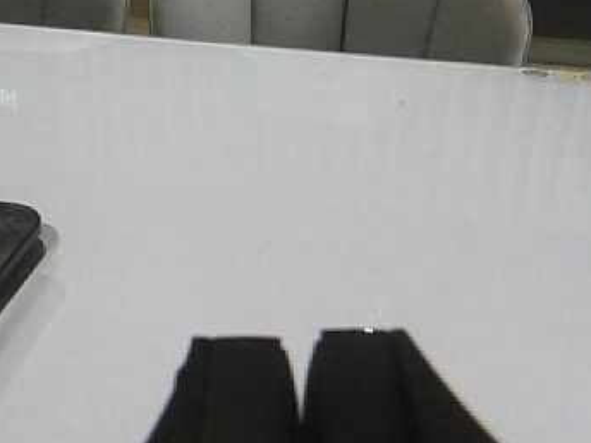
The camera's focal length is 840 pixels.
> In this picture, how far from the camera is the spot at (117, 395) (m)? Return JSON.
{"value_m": 0.389}
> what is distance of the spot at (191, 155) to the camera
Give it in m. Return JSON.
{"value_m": 0.628}
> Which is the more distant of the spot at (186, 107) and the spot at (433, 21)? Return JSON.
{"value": "spot at (433, 21)"}
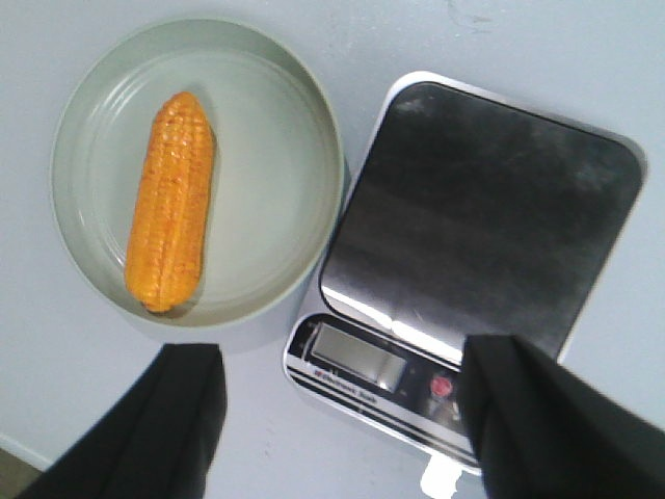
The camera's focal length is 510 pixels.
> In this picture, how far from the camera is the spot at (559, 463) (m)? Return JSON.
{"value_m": 0.078}
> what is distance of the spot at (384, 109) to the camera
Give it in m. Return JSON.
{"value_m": 0.290}
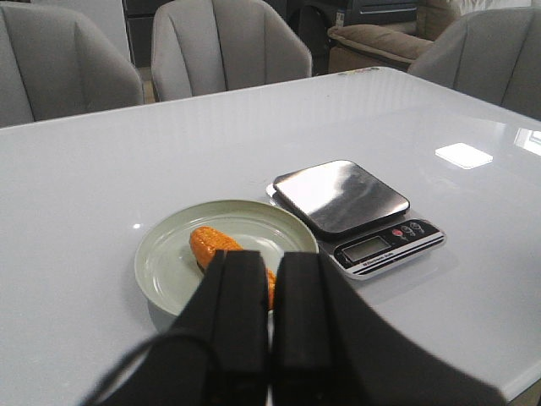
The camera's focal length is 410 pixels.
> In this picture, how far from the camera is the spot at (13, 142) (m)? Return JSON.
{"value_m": 0.735}
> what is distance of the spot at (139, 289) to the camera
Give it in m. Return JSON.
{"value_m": 0.439}
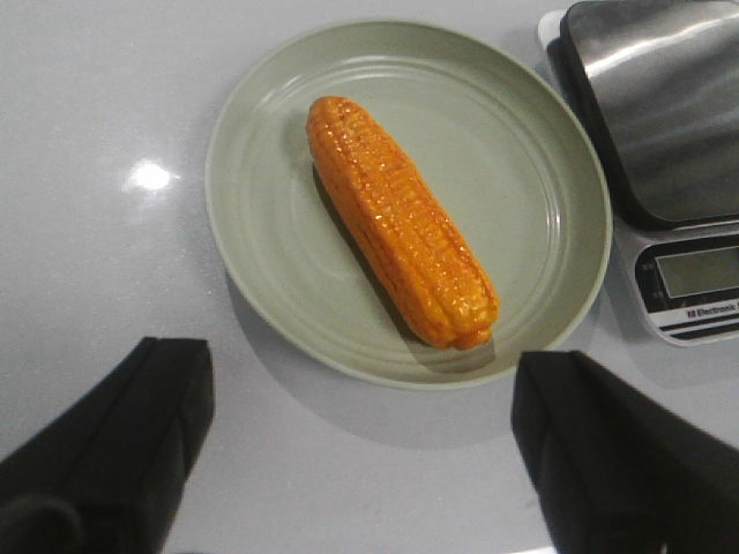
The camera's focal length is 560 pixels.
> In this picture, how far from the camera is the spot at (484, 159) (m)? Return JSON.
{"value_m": 0.309}
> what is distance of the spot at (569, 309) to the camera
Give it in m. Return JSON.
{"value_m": 0.264}
